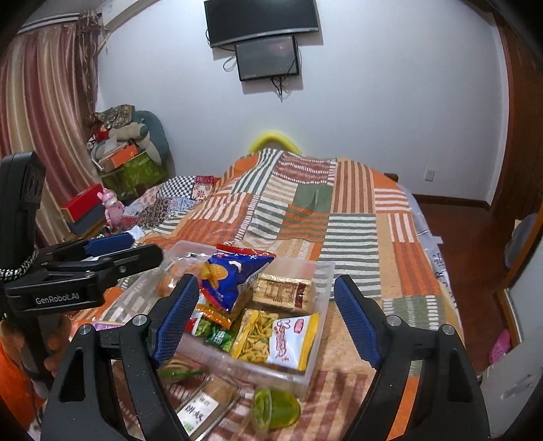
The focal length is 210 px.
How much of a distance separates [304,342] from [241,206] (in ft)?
1.395

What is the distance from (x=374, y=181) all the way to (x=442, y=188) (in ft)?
4.586

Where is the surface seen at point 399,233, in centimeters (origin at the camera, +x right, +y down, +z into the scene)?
(30.8, 2.0, 41.0)

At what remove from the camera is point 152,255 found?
141 mm

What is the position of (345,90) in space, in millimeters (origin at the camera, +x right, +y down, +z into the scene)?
(528, -891, 1104)

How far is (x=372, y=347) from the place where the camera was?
0.062m

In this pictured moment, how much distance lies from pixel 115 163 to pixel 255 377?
159.7 cm

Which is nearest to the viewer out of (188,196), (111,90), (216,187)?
(216,187)

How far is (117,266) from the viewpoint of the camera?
0.361 ft

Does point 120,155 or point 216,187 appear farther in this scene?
point 120,155

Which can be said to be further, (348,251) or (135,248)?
(348,251)

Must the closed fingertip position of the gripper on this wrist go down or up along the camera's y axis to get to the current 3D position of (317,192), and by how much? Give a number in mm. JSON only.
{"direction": "up", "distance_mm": 130}

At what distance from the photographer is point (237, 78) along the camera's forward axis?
1.196 m

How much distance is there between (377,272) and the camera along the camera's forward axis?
12.91 inches

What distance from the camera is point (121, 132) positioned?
1322 millimetres

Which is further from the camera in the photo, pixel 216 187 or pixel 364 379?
pixel 216 187

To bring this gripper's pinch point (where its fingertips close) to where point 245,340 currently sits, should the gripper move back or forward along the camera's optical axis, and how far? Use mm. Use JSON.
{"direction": "forward", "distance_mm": 70}

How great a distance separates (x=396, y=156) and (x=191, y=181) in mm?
1417

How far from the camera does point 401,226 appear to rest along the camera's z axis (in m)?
0.427

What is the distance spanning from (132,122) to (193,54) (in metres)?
0.754

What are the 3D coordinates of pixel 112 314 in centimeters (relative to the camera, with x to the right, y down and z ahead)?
(-27.7, 16.2, 27.9)

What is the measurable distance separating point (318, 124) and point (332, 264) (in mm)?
1317

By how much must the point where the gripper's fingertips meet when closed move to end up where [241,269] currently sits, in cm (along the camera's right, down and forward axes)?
(-2.9, 1.6, 11.5)

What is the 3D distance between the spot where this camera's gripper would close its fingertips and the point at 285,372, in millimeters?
94

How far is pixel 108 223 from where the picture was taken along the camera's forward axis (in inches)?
35.62

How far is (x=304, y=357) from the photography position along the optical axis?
6.17 inches

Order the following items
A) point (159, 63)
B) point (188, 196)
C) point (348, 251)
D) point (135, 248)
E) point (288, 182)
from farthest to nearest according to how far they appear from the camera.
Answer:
point (159, 63) > point (188, 196) > point (288, 182) > point (348, 251) > point (135, 248)
